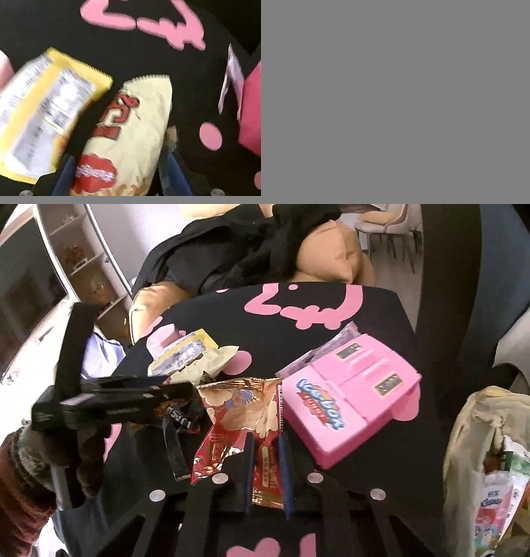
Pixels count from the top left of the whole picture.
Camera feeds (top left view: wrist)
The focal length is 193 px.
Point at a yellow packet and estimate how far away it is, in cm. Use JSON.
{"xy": [46, 118], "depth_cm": 13.0}
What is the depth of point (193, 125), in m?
0.170
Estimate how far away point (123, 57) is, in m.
0.203
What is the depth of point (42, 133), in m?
0.124
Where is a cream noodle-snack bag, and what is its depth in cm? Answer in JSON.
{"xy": [134, 112], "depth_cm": 13.1}
